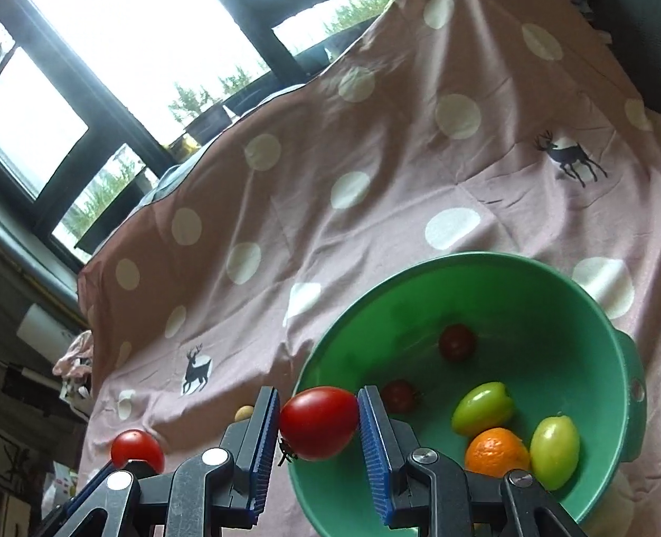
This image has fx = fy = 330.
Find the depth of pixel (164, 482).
Looks like 6.2 centimetres.
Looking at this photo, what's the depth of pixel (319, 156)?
Looks like 50.1 centimetres.
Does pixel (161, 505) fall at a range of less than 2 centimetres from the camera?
No
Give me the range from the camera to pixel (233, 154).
Estimated at 53.6 centimetres.
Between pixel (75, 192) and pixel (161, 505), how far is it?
Straight line: 143.6 centimetres.
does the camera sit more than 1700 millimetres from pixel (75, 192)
No
